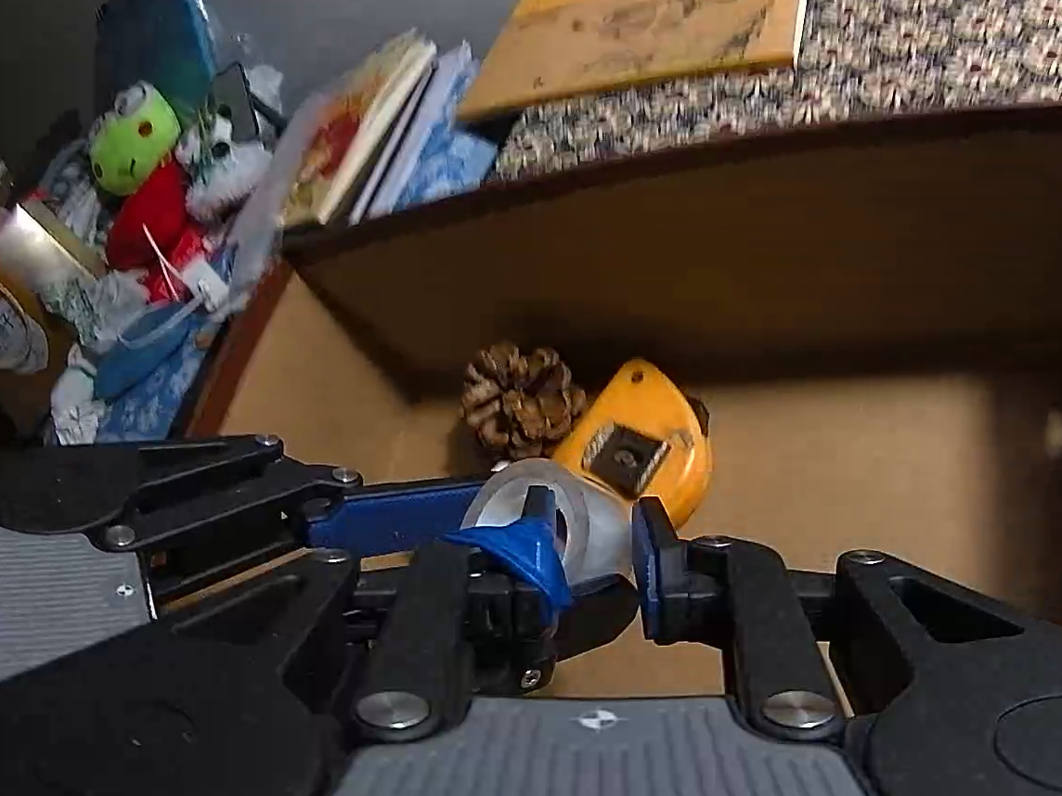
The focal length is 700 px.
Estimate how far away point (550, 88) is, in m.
0.442
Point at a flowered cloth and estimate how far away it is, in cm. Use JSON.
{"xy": [993, 8], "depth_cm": 33.0}
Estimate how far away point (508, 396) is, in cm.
26.4
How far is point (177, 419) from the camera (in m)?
0.446
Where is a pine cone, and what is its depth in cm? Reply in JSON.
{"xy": [518, 402], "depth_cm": 26.4}
